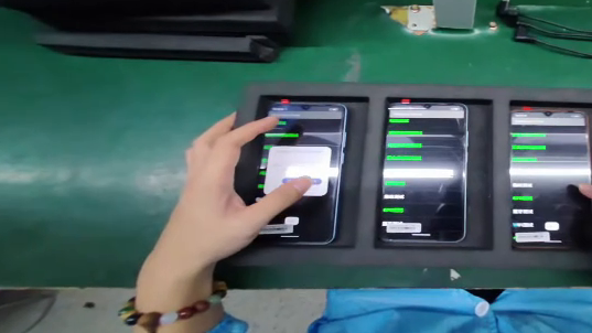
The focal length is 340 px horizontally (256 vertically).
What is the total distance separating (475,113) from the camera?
29.7 cm

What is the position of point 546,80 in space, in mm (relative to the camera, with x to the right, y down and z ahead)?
(241, -118, 283)

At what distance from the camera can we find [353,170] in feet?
1.11

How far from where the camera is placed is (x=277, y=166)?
14.36 inches

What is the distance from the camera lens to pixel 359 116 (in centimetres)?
34.6

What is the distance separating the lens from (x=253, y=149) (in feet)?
1.21

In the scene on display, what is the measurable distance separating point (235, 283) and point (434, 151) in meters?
0.24

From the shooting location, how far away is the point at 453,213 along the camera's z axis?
287mm

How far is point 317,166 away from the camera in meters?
0.35

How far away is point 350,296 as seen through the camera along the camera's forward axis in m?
0.51

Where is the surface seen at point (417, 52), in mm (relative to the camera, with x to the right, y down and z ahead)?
(117, -160, 340)

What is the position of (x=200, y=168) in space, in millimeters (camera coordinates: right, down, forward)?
(-69, 1, 344)

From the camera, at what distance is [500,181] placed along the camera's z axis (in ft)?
0.87
